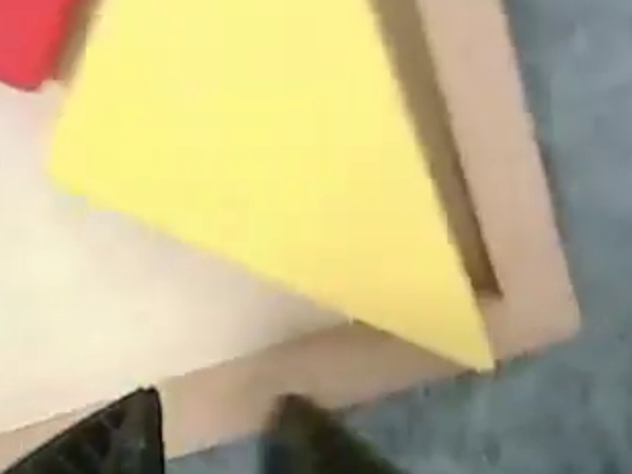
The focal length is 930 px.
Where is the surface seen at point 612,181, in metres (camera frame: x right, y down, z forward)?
(0.043, -0.008, 0.144)

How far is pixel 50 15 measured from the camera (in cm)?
11.8

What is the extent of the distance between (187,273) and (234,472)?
0.136 feet

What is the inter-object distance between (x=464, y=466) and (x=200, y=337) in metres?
0.05

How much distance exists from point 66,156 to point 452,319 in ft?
0.20

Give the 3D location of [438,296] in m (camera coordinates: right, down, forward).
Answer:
(0.018, 0.009, 0.138)

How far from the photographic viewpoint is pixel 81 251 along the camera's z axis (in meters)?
0.14

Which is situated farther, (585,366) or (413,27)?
(585,366)

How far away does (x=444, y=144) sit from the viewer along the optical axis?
0.448 ft

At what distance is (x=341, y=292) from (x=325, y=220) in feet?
0.04

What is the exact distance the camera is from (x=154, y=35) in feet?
0.39

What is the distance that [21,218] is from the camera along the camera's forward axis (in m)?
0.14

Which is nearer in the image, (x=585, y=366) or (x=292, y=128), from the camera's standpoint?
(x=292, y=128)

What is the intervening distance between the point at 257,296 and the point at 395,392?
1.18 inches

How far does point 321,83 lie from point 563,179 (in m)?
0.04

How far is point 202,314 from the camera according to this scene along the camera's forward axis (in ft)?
0.48

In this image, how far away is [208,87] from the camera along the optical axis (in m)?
0.12

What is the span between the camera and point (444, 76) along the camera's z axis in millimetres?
128

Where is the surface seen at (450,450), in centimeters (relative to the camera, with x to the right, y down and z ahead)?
(2.3, 3.7, 16.4)

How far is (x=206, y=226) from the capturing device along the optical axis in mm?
130

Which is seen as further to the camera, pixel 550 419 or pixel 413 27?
pixel 550 419
